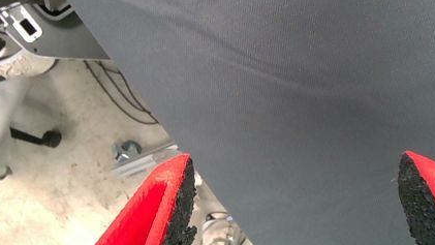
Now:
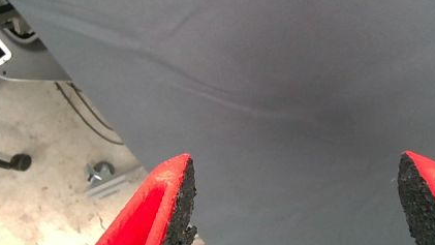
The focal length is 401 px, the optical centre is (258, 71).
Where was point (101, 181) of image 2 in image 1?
[129, 160]
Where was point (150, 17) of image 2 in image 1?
out of view
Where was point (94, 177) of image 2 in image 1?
[122, 155]
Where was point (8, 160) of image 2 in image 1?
[40, 136]
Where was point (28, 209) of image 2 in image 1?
[59, 184]
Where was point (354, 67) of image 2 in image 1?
[421, 40]
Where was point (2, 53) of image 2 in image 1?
[33, 30]
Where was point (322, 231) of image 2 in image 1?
[371, 221]
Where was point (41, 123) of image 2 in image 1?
[71, 101]
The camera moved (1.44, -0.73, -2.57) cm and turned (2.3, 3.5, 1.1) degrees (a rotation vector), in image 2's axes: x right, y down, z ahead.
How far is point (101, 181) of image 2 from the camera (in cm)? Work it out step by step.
Match in image 1: (129, 160)
Lens distortion: small
Corrected for the turn = (129, 160) rotated by (-2.3, -3.5, -1.1) degrees = (102, 182)
Disparity in x = 102 − 101 = 1 px, too small to triangulate
Estimated depth ≈ 148.1 cm
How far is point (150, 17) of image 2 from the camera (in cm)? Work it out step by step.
Match in image 1: out of view, so can't triangulate
Estimated depth ≈ 23.8 cm
